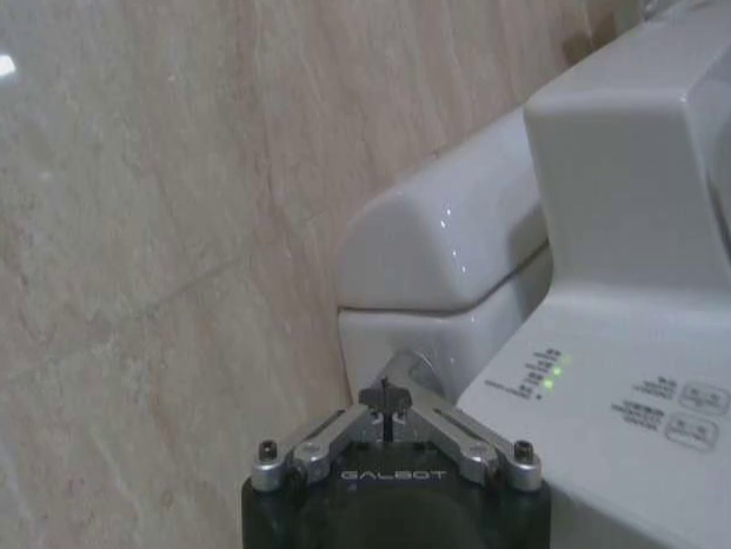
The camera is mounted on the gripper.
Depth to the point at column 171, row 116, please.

I'd estimate 12.0 inches.

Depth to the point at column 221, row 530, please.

I'd estimate 12.6 inches.

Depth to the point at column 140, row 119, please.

I'd estimate 11.5 inches.

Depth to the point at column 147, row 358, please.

I'd estimate 11.7 inches.

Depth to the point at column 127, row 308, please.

I'd estimate 11.3 inches.

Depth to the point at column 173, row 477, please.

I'd estimate 12.2 inches.

